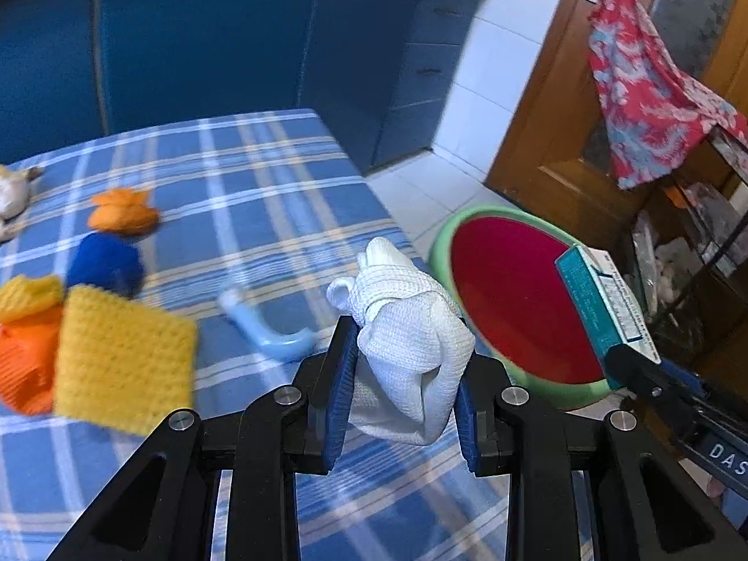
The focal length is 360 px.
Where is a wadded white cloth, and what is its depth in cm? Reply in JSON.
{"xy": [414, 344], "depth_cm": 8.6}
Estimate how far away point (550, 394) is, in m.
0.244
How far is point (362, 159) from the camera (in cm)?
122.1
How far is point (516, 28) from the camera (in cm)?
112.5
